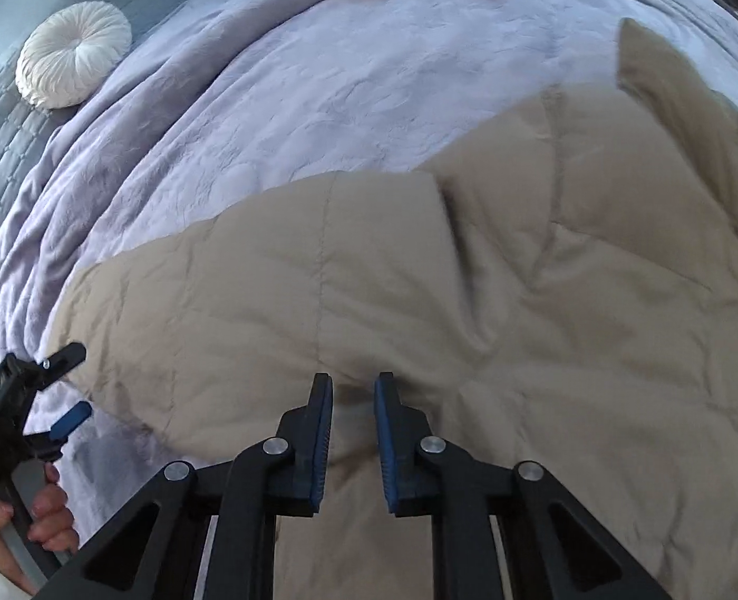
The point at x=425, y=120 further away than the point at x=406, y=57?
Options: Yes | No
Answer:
No
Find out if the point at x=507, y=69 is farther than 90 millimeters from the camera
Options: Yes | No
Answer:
Yes
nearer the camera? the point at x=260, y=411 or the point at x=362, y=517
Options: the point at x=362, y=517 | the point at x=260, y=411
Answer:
the point at x=362, y=517
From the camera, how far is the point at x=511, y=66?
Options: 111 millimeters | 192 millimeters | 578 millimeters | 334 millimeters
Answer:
192 millimeters
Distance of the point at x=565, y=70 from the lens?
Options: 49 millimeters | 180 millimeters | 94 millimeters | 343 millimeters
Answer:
180 millimeters
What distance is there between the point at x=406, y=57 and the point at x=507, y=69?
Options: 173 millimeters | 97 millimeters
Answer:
97 millimeters
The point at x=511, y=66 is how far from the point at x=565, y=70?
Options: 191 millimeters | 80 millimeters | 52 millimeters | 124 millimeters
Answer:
52 millimeters
